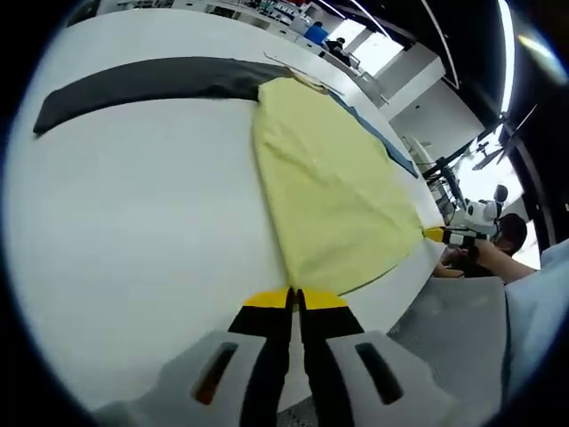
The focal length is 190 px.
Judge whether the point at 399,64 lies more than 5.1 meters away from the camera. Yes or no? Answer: no
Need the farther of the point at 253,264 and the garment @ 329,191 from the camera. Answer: garment @ 329,191
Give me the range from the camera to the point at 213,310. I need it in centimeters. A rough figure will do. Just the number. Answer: 9
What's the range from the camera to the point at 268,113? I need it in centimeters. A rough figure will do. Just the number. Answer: 20
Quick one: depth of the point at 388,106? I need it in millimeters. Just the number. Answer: 3400
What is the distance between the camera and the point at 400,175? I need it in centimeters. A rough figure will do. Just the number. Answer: 42
